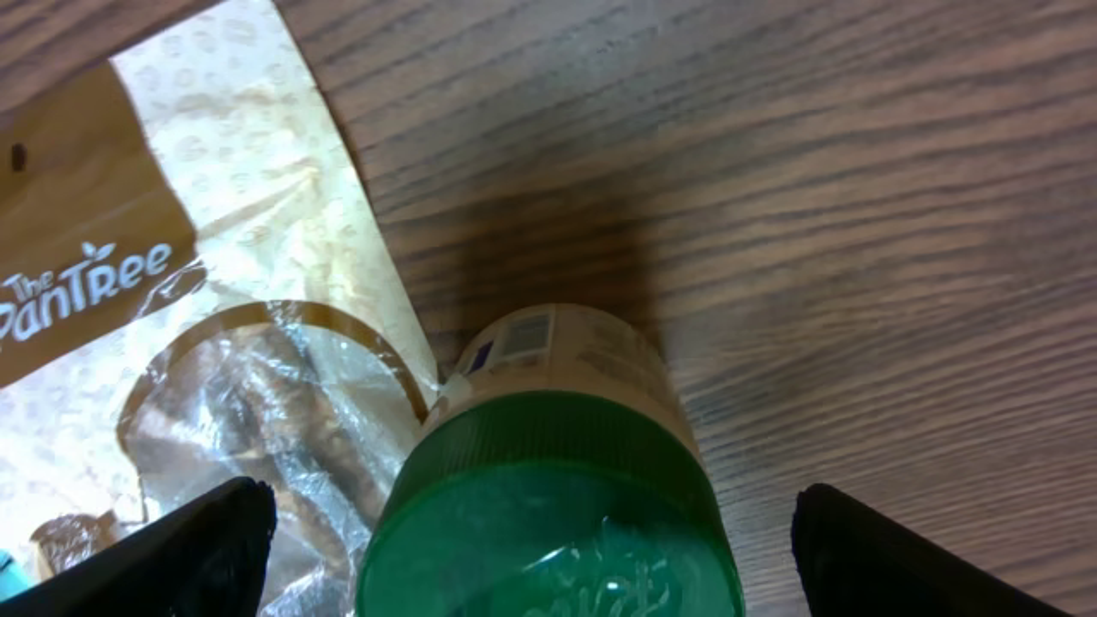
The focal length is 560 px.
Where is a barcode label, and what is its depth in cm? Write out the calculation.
Position in the image: (527, 333)
Edges: (504, 340), (549, 330)
Apparent size = sqrt((549 - 504)^2 + (340 - 330)^2) = 46 px
Real size ≈ 1.1 cm
Distance = focal length * real size / apparent size = 560 * 1.1 / 46 = 13.4 cm
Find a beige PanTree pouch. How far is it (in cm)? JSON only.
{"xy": [215, 352], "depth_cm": 14.6}
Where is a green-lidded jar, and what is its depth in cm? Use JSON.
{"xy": [551, 521], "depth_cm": 7.9}
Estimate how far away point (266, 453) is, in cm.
15.3
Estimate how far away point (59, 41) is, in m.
0.151
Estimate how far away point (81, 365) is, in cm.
14.3
